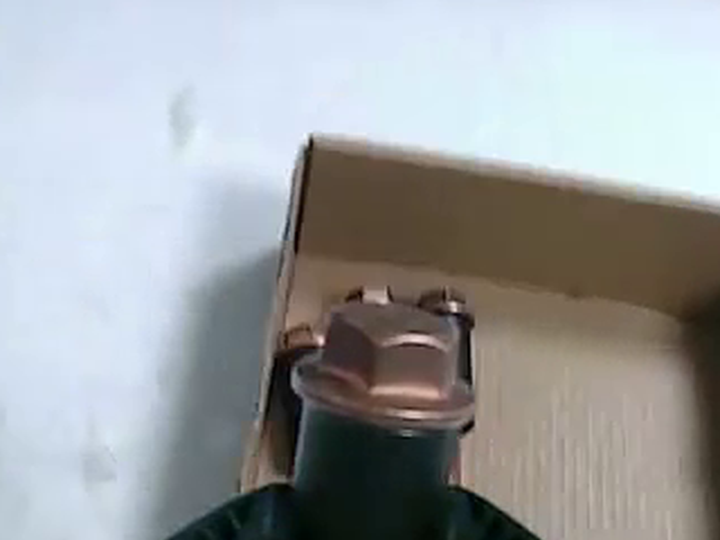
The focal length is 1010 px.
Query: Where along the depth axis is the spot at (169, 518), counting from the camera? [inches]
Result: 10.5 inches
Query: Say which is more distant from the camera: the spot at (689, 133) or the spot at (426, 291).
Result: The spot at (689, 133)
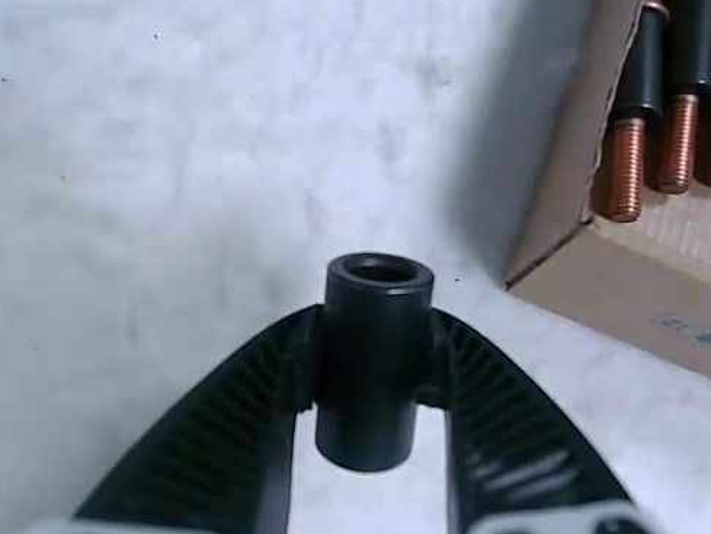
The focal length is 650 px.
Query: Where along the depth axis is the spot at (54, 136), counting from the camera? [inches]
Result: 7.7 inches
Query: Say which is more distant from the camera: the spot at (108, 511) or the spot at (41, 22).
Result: The spot at (41, 22)
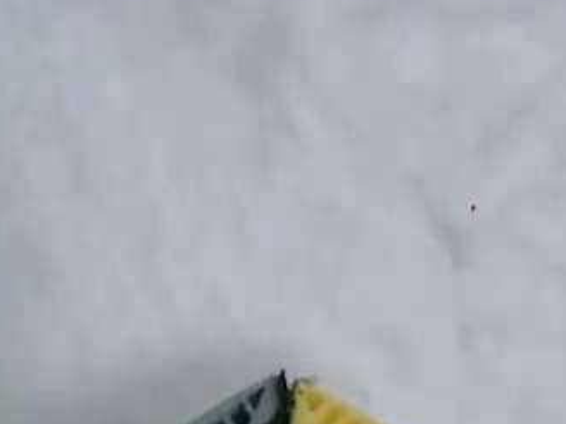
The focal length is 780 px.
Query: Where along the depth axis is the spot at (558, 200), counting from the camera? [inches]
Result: 5.5 inches
